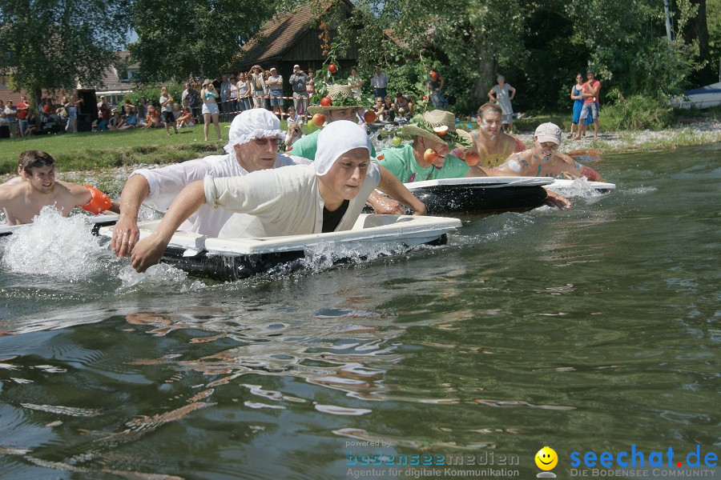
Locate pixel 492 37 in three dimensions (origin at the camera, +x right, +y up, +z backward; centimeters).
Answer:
(341, 526, -2241)

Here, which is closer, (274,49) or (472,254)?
(472,254)

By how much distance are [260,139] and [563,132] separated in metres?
17.9

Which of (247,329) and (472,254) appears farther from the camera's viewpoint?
(472,254)

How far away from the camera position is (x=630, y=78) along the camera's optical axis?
78.5ft

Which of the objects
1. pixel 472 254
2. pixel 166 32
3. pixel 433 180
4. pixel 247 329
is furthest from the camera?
pixel 166 32

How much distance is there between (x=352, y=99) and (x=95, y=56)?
29.9 meters

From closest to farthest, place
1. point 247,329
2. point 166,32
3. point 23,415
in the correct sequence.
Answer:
point 23,415
point 247,329
point 166,32

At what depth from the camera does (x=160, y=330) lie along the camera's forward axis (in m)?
4.52

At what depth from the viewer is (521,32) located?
2281 centimetres

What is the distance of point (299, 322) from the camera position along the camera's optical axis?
458 centimetres

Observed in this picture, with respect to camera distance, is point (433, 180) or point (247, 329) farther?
point (433, 180)

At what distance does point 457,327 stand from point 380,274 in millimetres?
1762

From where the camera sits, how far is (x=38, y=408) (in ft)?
11.0

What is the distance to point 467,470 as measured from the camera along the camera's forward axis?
8.78 ft

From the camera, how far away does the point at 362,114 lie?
10.1 metres

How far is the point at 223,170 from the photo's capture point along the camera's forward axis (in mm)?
6582

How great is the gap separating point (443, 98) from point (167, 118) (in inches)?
314

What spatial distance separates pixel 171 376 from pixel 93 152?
14.5 meters

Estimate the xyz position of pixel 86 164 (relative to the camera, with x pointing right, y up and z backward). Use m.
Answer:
(-5.25, 1.45, -16.53)

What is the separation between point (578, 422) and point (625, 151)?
16.2 metres

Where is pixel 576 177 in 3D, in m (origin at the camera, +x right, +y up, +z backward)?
(2.67, 0.78, -10.69)

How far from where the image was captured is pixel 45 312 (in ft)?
17.3
